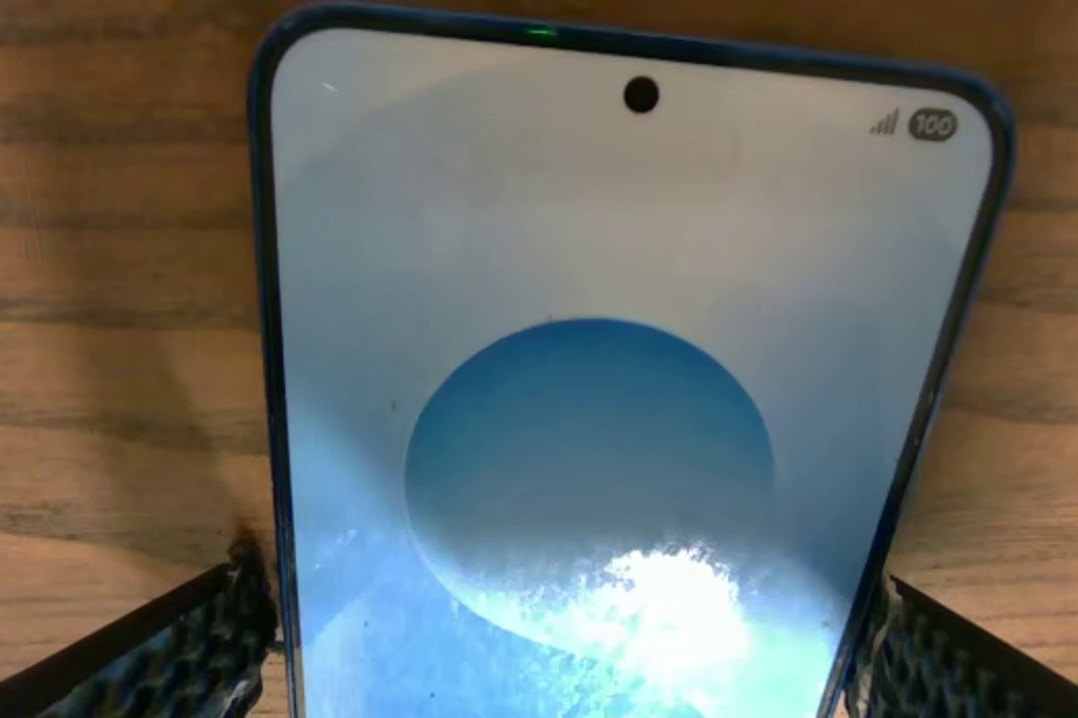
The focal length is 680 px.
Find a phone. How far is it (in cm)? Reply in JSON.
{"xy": [623, 238], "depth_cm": 7.0}
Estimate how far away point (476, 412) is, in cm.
7.7
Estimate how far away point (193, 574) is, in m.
0.09
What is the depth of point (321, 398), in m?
0.08
